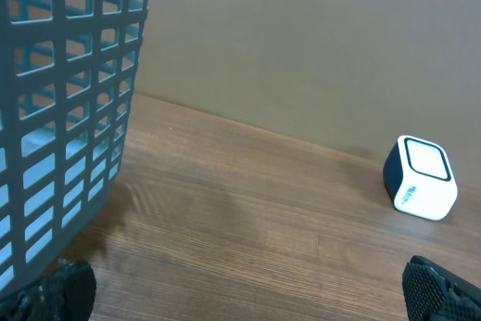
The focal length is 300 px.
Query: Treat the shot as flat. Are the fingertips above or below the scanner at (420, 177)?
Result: below
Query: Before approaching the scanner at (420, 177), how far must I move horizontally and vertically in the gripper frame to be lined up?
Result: right 25.7 cm and down 14.3 cm
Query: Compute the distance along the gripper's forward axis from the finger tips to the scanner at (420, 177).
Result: 33.5 cm
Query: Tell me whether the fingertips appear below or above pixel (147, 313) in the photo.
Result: above
